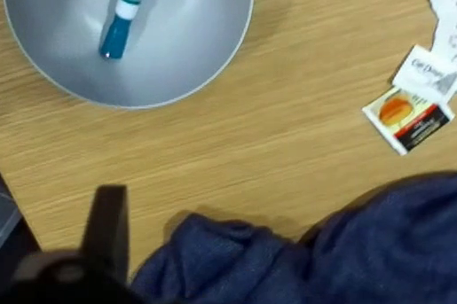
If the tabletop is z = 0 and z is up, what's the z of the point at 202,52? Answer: 3.8 cm
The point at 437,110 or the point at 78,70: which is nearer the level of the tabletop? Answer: the point at 437,110
